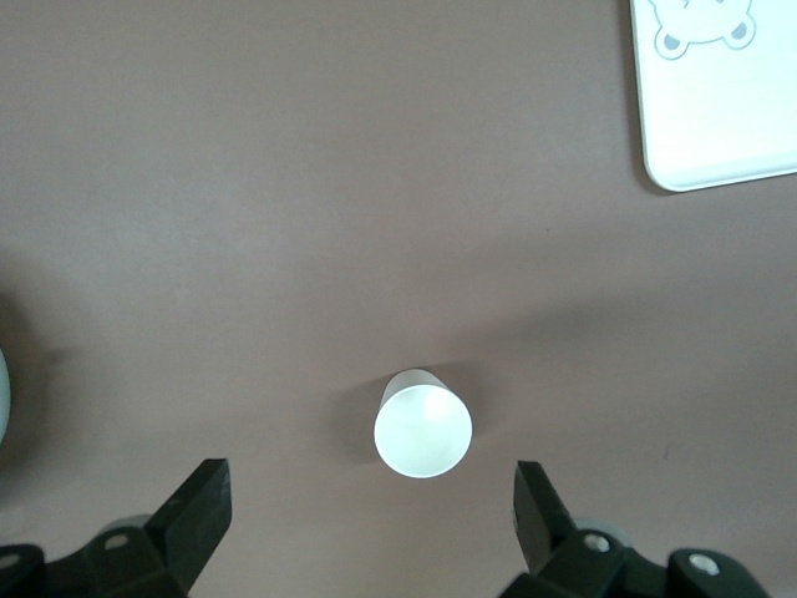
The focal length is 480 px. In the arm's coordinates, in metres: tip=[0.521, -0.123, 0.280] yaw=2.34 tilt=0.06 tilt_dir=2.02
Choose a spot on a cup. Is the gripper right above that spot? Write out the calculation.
Cup: at (422, 430)
Going straight down, the gripper lands at: (374, 339)
Offset right in the image ≈ 0.036 m
Offset up in the image ≈ -0.060 m
Image right, in the arm's axes = (cos(yaw), sin(yaw)) = (cos(2.34), sin(2.34)) = (-0.696, 0.718)
Image up, in the arm's axes = (-sin(yaw), cos(yaw)) = (-0.718, -0.696)
Move = offset right × image right + offset up × image up = 0.036 × (-0.696, 0.718) + (-0.060) × (-0.718, -0.696) = (0.018, 0.068) m
Target = tip + move = (0.521, -0.123) + (0.018, 0.068) = (0.539, -0.055) m
Distance to move = √(0.018² + 0.068²) = 0.070 m
Lined up (within 0.02 m)? 0.070 ≥ 0.02, so no
